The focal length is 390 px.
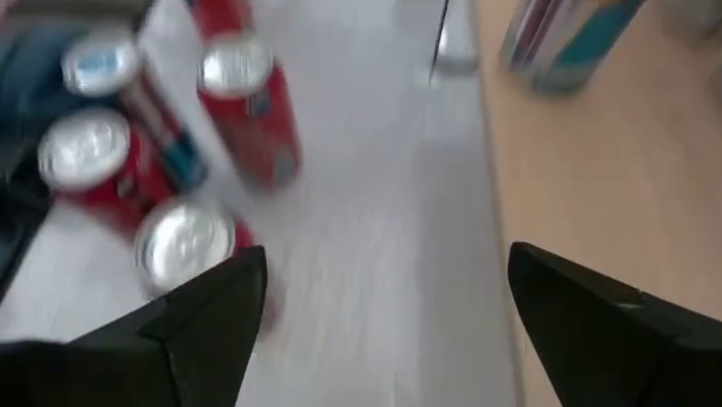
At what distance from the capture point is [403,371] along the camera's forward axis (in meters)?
0.29

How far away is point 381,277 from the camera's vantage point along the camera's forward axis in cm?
32.7

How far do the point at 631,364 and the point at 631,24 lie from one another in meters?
0.26

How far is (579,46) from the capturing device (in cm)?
19.4

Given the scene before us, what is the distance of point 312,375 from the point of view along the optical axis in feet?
0.96

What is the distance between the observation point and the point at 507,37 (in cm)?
22.6

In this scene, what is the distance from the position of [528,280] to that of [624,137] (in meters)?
0.16

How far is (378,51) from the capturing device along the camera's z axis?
1.478 feet

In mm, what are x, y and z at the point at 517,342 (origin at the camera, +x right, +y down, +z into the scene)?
(67, 60, 169)

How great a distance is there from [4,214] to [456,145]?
0.43 meters

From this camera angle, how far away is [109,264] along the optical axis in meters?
0.33

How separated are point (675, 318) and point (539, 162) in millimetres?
143

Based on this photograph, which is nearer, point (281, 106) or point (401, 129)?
point (281, 106)

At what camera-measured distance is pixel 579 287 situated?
83 millimetres

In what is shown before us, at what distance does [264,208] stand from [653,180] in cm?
28.6

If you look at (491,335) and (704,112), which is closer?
(704,112)

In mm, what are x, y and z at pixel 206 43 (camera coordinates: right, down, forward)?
(-173, -179, 429)

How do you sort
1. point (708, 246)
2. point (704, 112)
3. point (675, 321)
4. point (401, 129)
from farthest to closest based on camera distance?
1. point (401, 129)
2. point (704, 112)
3. point (708, 246)
4. point (675, 321)

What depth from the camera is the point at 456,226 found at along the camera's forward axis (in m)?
0.35

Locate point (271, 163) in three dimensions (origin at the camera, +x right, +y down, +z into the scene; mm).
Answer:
(-75, -33, 327)

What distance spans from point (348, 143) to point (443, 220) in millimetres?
121

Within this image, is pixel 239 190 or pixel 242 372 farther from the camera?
pixel 239 190

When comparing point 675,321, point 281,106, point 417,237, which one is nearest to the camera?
point 675,321
